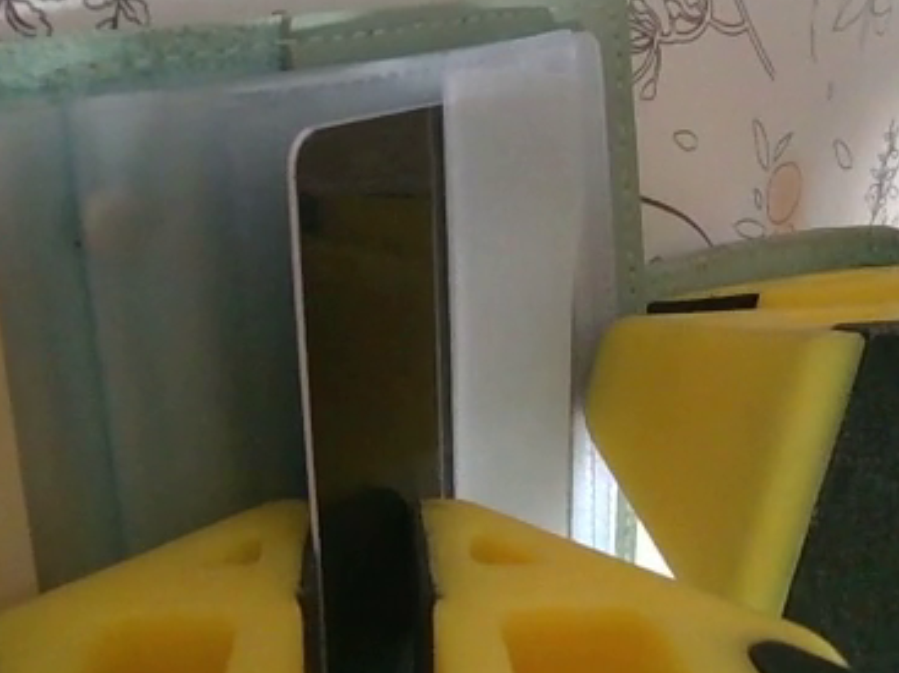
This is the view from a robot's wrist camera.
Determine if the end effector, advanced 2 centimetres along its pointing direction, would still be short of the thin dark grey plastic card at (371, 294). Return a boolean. False
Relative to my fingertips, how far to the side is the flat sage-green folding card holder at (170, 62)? 2 centimetres left
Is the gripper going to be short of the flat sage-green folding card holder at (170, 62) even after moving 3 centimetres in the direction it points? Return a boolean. False
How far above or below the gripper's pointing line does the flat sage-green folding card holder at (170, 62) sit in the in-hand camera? 4 centimetres up
